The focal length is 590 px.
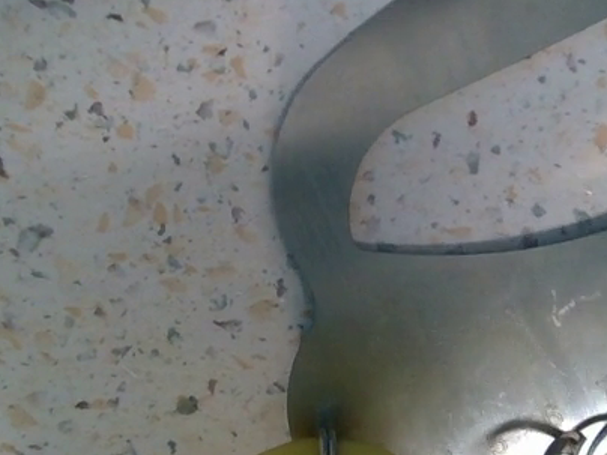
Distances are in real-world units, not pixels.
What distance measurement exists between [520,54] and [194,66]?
0.168ft

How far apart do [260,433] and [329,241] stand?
0.035 meters

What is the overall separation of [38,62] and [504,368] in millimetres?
89

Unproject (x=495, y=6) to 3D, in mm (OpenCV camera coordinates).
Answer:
(30, -34, 92)

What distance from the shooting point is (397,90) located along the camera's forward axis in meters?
0.093

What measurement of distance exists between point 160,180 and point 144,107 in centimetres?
1.1

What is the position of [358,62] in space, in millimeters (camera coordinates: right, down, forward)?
(9, -26, 92)

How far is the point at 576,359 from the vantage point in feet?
0.318

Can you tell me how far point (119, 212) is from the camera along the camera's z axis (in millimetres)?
94

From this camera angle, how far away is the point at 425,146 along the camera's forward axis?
0.094 meters

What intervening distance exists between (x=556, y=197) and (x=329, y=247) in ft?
0.125

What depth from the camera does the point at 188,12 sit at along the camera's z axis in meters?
0.091

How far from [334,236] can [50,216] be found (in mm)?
45

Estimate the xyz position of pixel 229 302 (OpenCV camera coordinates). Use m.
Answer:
(-0.012, 0.012, 0.095)

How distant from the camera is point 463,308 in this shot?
9.6 cm

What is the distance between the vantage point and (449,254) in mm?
95

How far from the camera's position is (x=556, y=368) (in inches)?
3.82

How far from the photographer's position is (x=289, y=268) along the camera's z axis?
95 millimetres
